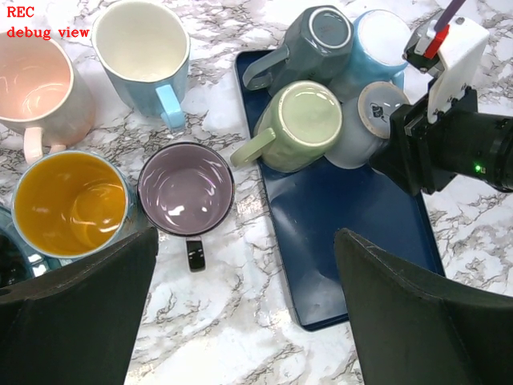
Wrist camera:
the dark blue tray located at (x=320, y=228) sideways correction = Right: 3.4 in
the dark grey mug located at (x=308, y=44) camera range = 12.5 in
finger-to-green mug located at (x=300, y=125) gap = 8.0 in
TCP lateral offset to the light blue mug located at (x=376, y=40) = Right: 5.7 in
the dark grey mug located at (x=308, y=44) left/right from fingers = Right: 2.3 in
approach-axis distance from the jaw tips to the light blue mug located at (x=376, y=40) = 11.3 in
